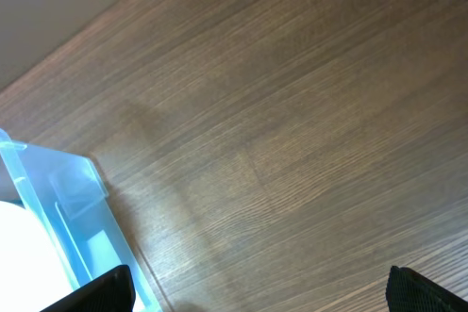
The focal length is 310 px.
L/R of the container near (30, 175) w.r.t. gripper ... left
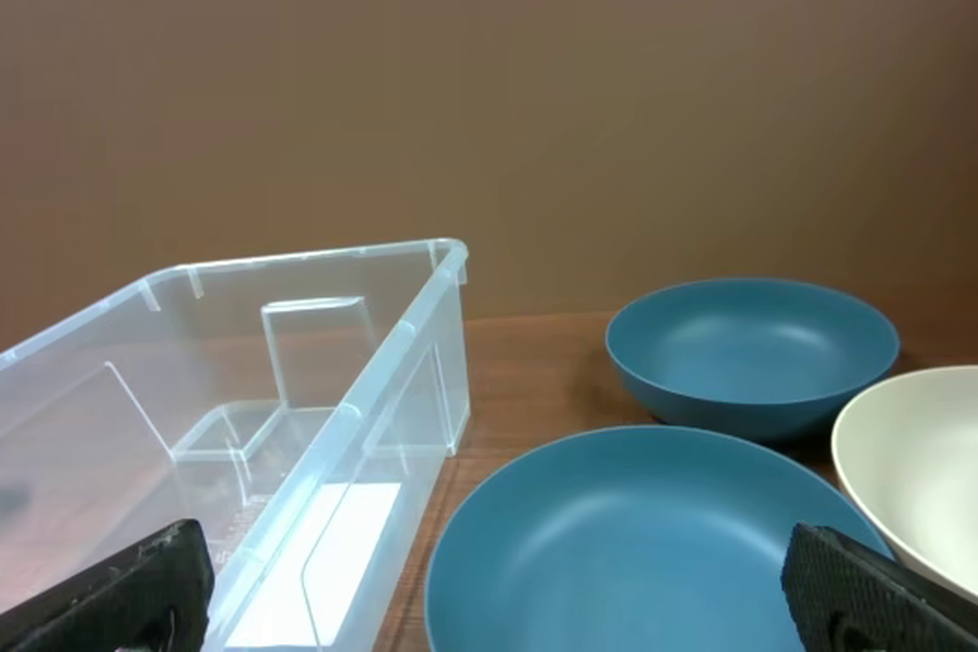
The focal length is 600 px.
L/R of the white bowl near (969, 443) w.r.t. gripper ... right
